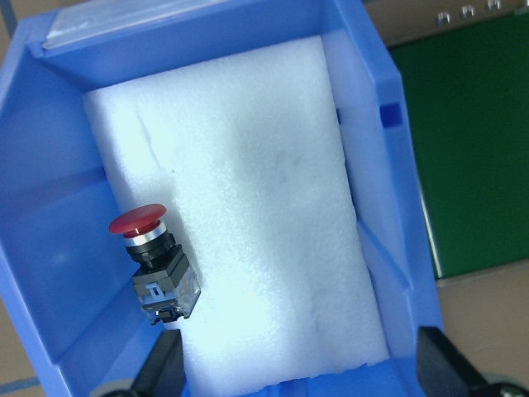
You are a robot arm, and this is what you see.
### Suppose the frame were flipped horizontally; would the red-capped button at (136, 222) then be rightward of the white foam?
Yes

### To make the centring error on the bin at (87, 335) worse, should the camera be rotated right or left?
Right

### If the white foam is struck on the side facing away from the red-capped button at (136, 222), which way does it get knocked from the camera's view, left or right?
Left

### With the gripper at the image centre, which of its sides is more likely to bump the bin at (87, 335), left or right?
Left

